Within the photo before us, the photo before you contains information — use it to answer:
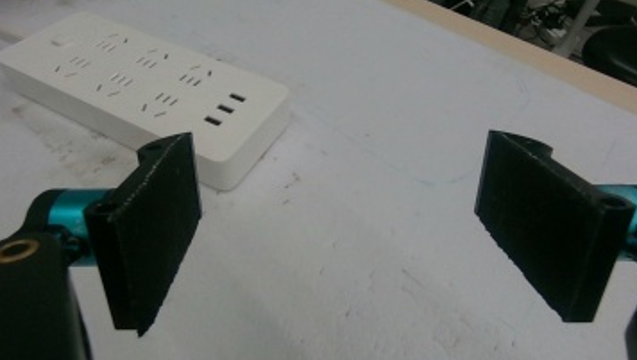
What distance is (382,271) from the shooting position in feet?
0.743

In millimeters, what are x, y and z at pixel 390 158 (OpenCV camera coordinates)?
(52, -16, 285)

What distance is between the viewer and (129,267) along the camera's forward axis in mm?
74

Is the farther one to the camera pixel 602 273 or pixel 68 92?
pixel 68 92

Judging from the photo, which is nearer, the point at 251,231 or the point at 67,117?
the point at 251,231

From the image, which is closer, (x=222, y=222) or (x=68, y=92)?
(x=222, y=222)

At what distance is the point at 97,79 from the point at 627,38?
1.091m

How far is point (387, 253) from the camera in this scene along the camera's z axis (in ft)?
0.768

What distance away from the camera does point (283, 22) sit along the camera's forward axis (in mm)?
398

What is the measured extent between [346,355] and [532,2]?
2.170 metres

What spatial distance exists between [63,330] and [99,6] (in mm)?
447

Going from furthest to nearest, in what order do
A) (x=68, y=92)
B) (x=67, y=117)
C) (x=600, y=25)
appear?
(x=600, y=25) > (x=67, y=117) > (x=68, y=92)

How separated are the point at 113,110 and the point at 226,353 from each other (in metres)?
0.173

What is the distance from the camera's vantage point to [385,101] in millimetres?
326

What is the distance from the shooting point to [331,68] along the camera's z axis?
35.1cm

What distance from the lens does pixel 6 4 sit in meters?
0.388

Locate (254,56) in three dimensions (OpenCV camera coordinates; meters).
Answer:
(-0.059, -0.114, 0.356)

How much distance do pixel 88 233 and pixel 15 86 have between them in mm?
308

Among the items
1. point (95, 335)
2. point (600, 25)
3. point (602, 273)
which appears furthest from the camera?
point (600, 25)

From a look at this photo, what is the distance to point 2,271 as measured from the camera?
6.0 centimetres

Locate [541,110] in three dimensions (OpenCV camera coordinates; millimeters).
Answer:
(189, -59, 333)

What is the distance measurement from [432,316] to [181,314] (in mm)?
133

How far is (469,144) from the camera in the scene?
0.983ft
